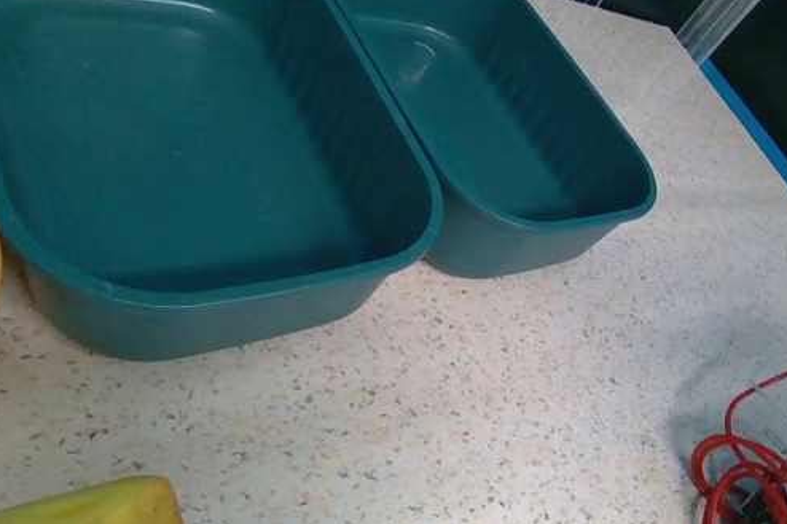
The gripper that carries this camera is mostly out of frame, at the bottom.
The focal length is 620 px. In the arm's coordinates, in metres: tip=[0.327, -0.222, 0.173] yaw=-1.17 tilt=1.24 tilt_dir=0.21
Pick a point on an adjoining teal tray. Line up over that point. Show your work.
Adjoining teal tray: pixel (540, 168)
Going straight down, the gripper lands: below the image
Error right in the image ≈ 0.120 m
Error up in the image ≈ 0.312 m
Image right, in the arm's axes = (cos(yaw), sin(yaw)) = (cos(-1.17), sin(-1.17)) = (0.390, -0.921)
Image up, in the arm's axes = (-sin(yaw), cos(yaw)) = (0.921, 0.390)
Move = error right * image right + error up * image up = 0.120 * (0.390, -0.921) + 0.312 * (0.921, 0.390) = (0.334, 0.011) m
Target = tip + move = (0.327, -0.222) + (0.334, 0.011) = (0.661, -0.211) m
Length of the move = sqrt(0.334^2 + 0.011^2) = 0.334 m
Lined up already (within 0.02 m)? 0.334 >= 0.02, so no
